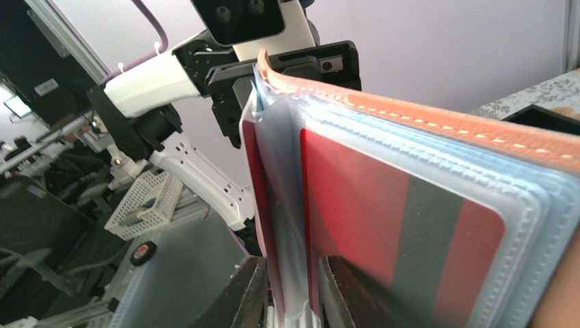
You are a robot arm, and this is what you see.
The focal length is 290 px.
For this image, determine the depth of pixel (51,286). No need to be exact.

73 inches

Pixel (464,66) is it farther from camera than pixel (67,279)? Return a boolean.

false

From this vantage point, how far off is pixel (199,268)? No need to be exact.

28 inches

